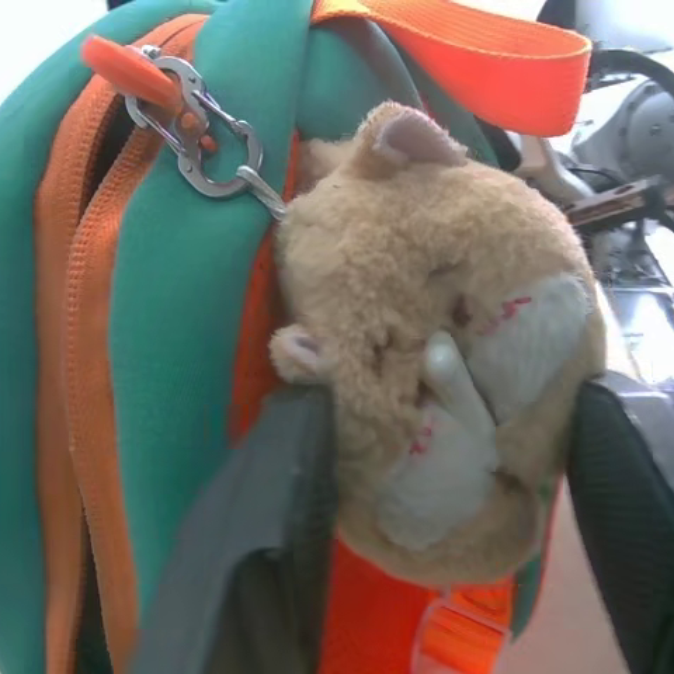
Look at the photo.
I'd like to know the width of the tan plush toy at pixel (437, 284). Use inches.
2.1 in
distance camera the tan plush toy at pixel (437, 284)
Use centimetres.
9.0 cm
